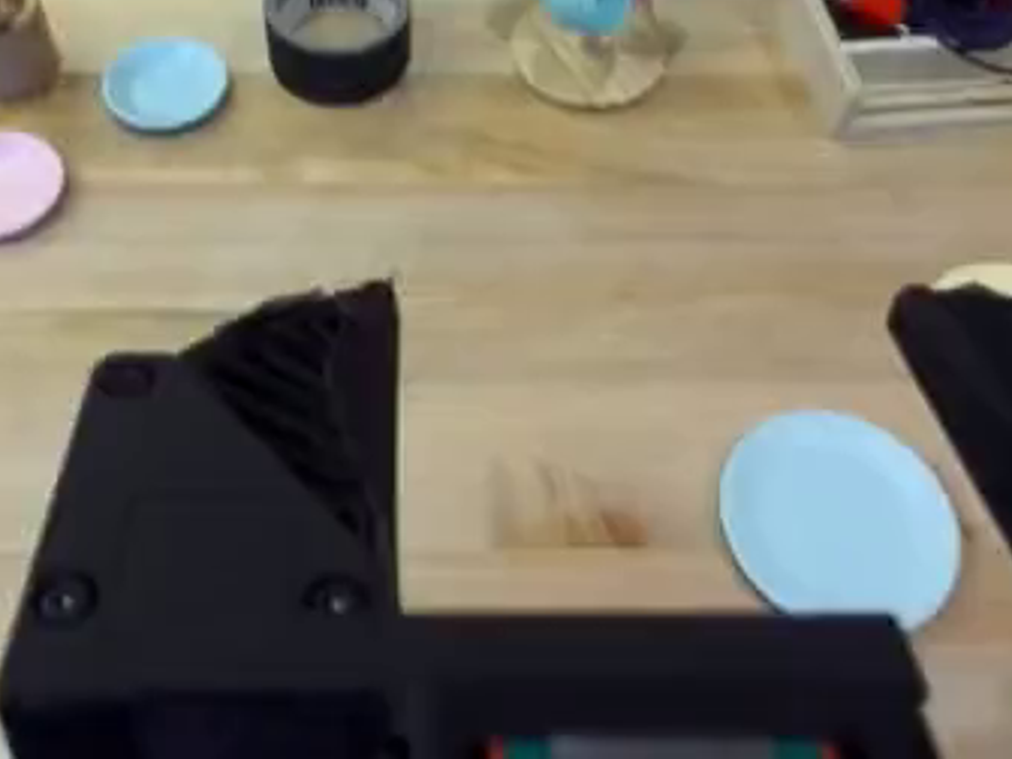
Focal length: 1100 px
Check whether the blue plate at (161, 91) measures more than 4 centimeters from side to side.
Yes.

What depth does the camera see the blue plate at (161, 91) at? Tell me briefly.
Its depth is about 71.1 centimeters.

